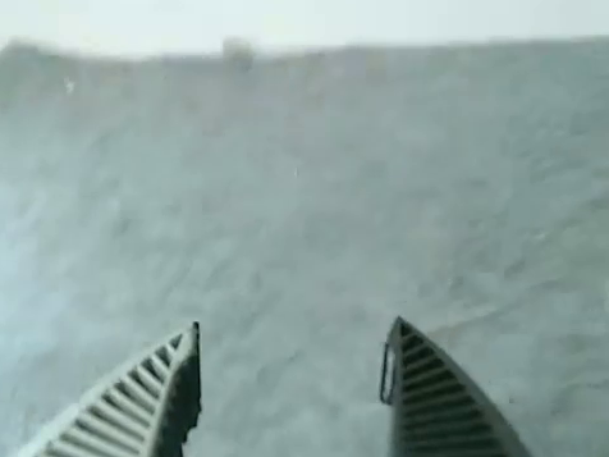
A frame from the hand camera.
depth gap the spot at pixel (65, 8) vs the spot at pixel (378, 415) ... 29.9cm
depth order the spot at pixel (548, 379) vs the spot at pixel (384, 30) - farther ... the spot at pixel (384, 30)
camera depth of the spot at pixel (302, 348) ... 26.2cm
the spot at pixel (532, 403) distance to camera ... 23.3cm
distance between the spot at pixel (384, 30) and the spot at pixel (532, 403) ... 32.7cm
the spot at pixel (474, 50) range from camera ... 40.3cm
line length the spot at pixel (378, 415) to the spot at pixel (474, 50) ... 27.1cm
